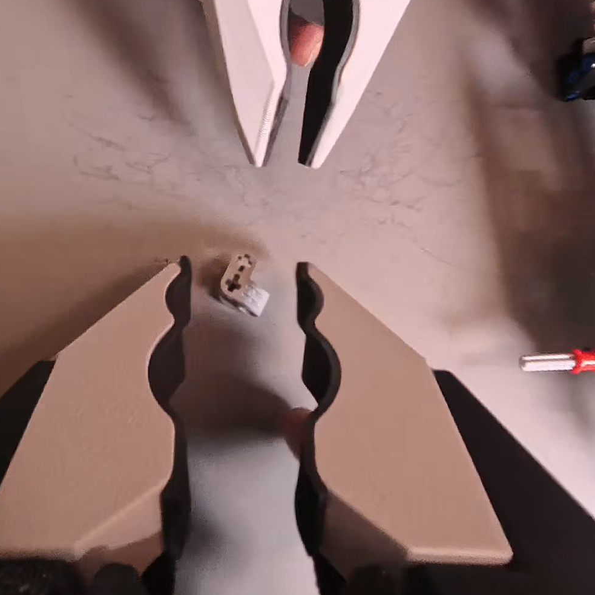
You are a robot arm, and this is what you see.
In camera coordinates, pixel column 215, row 73 has a depth of 176 mm.
Pixel column 563, row 189 is at a depth of 199 mm.
Pixel column 298, row 120 lies at roughly 179 mm from the camera.
Looking through the camera, pixel column 43, row 318 is about 145 mm away.
In camera coordinates, pixel column 332, row 574 has a depth of 149 mm.
